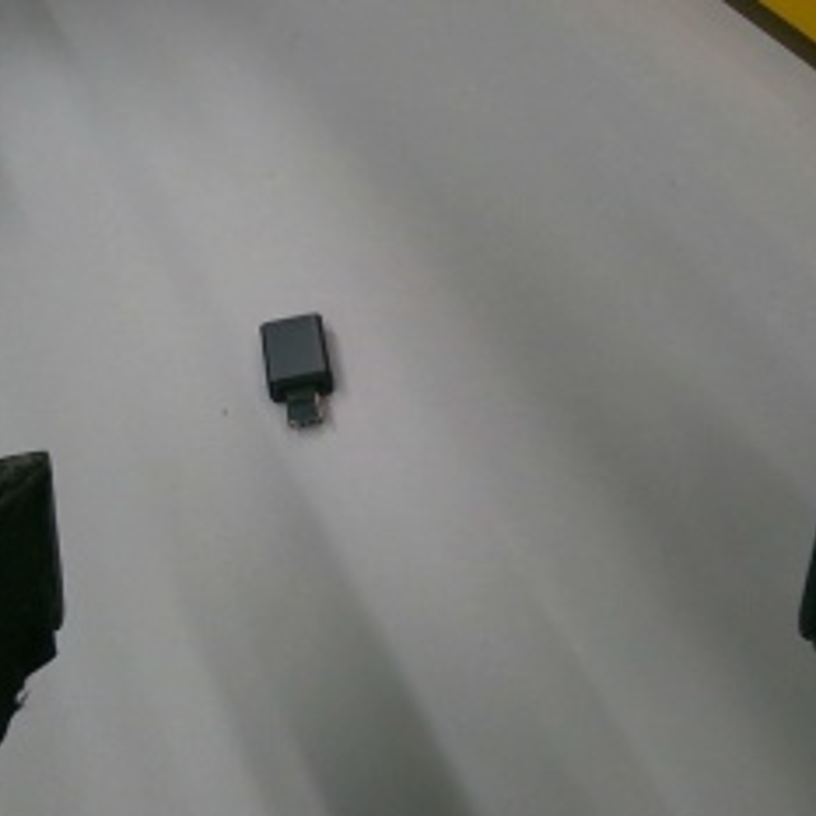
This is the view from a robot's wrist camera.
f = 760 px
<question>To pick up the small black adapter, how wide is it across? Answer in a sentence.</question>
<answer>For the small black adapter, the width is 1.5 centimeters.</answer>
